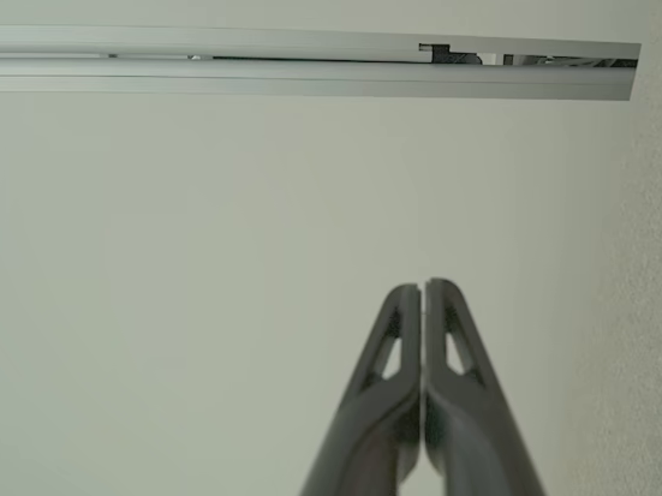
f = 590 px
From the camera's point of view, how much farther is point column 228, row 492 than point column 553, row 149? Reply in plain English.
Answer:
Point column 228, row 492 is farther from the camera than point column 553, row 149 by 12.7 inches.
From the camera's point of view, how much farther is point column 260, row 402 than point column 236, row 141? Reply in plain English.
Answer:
Point column 260, row 402 is farther from the camera than point column 236, row 141 by 7.5 inches.
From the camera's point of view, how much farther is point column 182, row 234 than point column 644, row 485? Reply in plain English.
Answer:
Point column 182, row 234 is farther from the camera than point column 644, row 485 by 19.4 inches.
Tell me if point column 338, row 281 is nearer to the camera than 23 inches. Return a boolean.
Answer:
false
